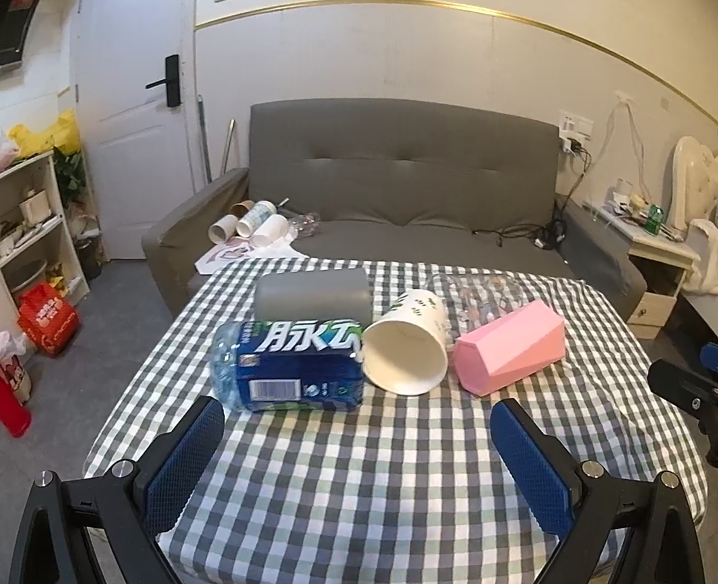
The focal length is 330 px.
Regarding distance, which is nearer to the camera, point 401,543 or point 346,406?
point 401,543

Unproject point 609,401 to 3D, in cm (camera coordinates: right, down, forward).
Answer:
(24.9, 10.4, 23.7)

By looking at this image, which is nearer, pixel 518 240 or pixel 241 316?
pixel 241 316

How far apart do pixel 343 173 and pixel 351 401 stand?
1.01 m

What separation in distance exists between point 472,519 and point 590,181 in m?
1.44

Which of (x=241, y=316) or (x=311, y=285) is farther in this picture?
(x=241, y=316)

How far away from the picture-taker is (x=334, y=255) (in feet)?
2.99

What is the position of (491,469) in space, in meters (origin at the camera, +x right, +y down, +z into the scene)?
(0.098, 0.128, 0.198)

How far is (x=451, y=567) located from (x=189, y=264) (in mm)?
956

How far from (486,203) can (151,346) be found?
1338mm

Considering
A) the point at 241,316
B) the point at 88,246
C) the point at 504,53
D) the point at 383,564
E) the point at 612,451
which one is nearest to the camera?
the point at 383,564

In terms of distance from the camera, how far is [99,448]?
0.19 meters

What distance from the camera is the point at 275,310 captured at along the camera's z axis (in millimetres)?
270

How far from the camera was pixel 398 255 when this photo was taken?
3.036ft

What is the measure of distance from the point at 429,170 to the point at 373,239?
335 mm

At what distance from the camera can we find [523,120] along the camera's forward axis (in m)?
0.95

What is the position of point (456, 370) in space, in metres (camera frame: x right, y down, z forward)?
(0.089, 0.071, 0.283)

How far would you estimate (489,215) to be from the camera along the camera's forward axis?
1.08 metres

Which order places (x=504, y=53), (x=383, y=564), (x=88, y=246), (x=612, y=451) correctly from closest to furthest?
(x=383, y=564) < (x=612, y=451) < (x=504, y=53) < (x=88, y=246)

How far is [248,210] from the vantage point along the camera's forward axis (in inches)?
42.31

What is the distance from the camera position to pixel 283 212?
1148 mm

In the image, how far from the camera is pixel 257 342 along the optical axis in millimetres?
216

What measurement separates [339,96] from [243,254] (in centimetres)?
69.8
